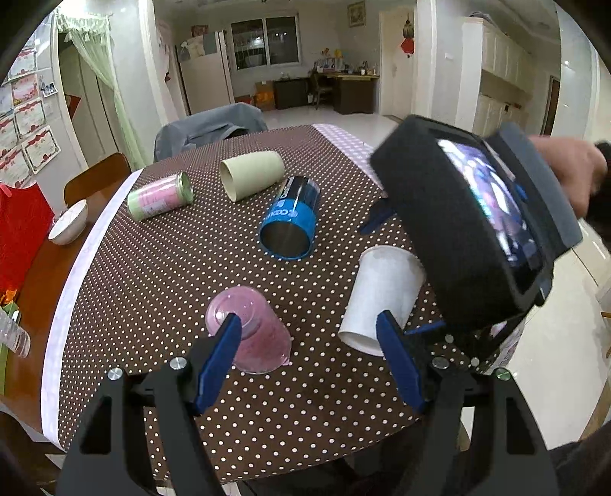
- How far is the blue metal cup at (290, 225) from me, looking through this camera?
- The camera is 26.1 cm from the blue metal cup at (290, 225).
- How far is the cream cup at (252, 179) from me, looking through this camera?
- The camera is 37.8 cm from the cream cup at (252, 179).
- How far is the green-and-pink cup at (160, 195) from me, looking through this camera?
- The camera is 36.7 cm from the green-and-pink cup at (160, 195).
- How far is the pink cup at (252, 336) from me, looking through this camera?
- The camera is 16.6 cm from the pink cup at (252, 336).
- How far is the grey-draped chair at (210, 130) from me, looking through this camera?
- The camera is 82.5 cm from the grey-draped chair at (210, 130).
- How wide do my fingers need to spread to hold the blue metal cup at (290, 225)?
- That'd be about 6.3 cm.
